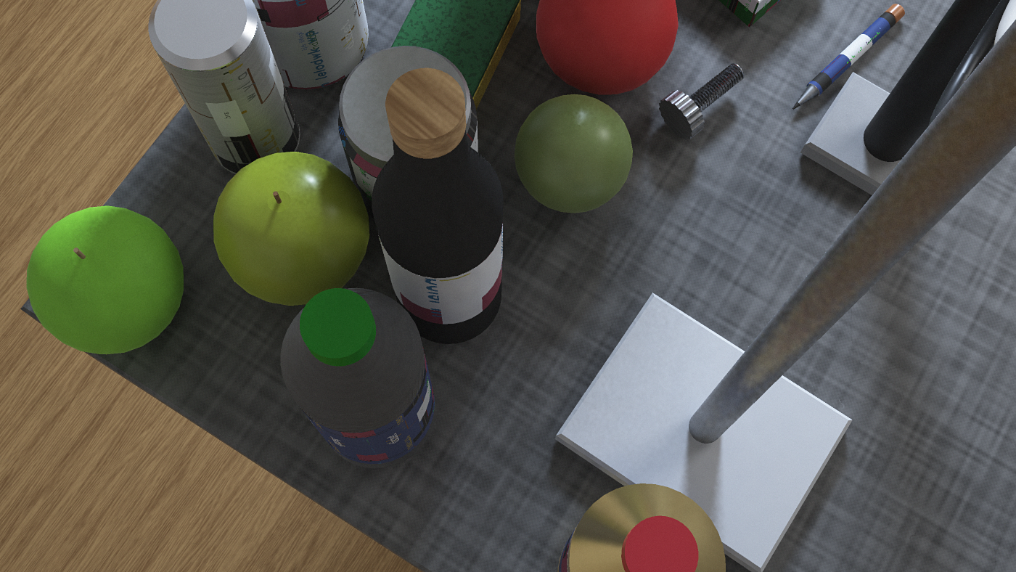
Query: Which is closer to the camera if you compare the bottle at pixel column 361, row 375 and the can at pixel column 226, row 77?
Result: In this photo, of the bottle at pixel column 361, row 375 and the can at pixel column 226, row 77, the one closer to the camera is the bottle.
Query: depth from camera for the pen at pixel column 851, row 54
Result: From the viewpoint of this photo, the pen at pixel column 851, row 54 is 67.9 centimetres away.
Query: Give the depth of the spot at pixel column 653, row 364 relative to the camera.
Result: Relative to the camera, the spot at pixel column 653, row 364 sits at a depth of 61.0 centimetres.
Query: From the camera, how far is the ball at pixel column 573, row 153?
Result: Along the camera's viewing axis, the ball at pixel column 573, row 153 is 59.7 centimetres out.
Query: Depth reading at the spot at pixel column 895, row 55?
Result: The scene depth at the spot at pixel column 895, row 55 is 69.0 centimetres.
